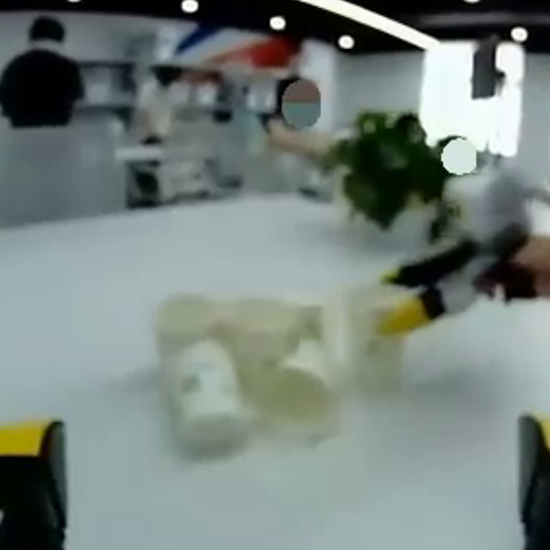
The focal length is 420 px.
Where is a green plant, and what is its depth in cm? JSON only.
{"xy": [391, 168], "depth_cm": 79.4}
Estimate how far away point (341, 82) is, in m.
5.823
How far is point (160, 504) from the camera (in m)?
0.253
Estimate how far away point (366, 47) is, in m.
5.574
